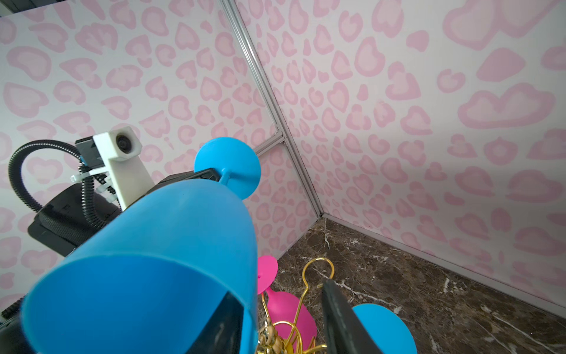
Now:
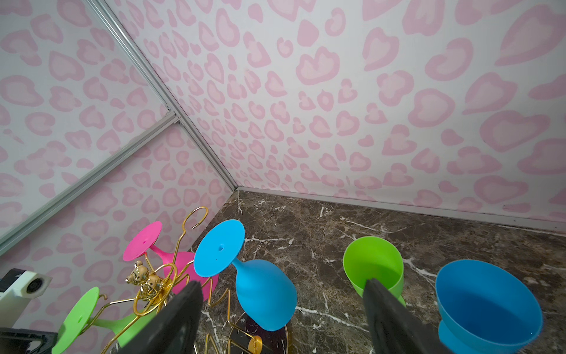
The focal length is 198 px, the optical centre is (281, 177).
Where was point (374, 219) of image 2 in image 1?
[556, 335]
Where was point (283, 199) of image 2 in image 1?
[384, 248]
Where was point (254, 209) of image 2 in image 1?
[344, 247]
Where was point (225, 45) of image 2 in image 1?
[361, 74]
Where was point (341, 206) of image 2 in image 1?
[481, 288]
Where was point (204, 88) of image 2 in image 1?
[319, 114]
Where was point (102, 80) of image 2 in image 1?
[232, 101]
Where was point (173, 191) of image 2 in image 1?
[265, 206]
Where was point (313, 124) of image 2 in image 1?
[463, 175]
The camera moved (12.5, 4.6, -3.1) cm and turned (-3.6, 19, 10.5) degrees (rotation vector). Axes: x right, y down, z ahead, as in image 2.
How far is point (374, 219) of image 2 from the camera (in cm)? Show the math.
In image 1: (556, 335)
Lens distortion: small, but non-square pixels can throw off triangulation
Depth ≈ 53.0 cm
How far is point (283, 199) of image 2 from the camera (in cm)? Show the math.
In image 1: (384, 248)
Lens distortion: small
Without the rotation = (384, 248) rotated by (3.6, -19, -10.5) degrees = (318, 216)
Parallax in x = 318 − 283 = 35 px
Pixels from centre = 318 − 281 = 37 px
Depth = (focal length × move right − pixels from centre × move ahead) / parallax = (198 × 12.5 − 37 × (-3.1)) / 35 = (2475 − (-114.7)) / 35 = 2589.7 / 35 = 74.0 cm
